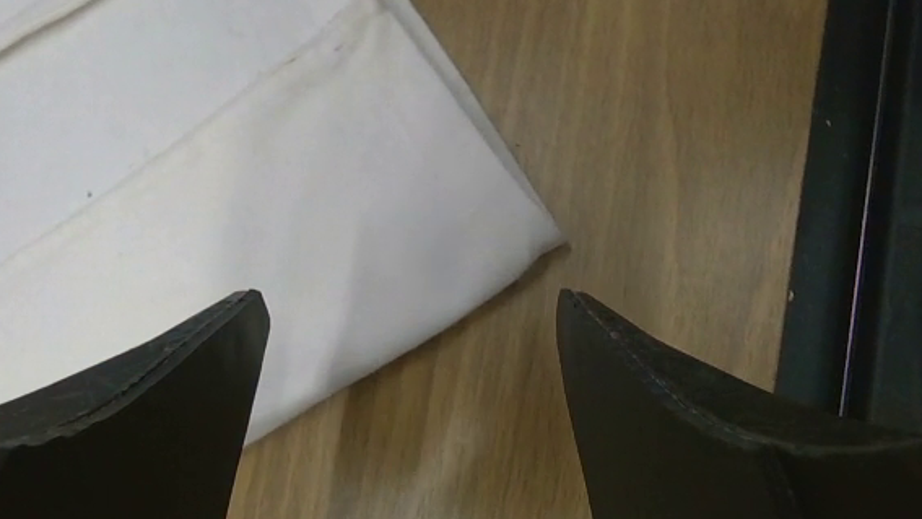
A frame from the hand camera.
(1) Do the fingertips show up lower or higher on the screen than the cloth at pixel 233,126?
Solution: The fingertips are lower in the image.
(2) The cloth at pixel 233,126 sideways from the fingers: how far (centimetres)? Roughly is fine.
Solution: For the cloth at pixel 233,126: 6 centimetres to the left.
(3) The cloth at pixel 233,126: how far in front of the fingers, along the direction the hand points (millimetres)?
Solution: The cloth at pixel 233,126 is 84 millimetres ahead.
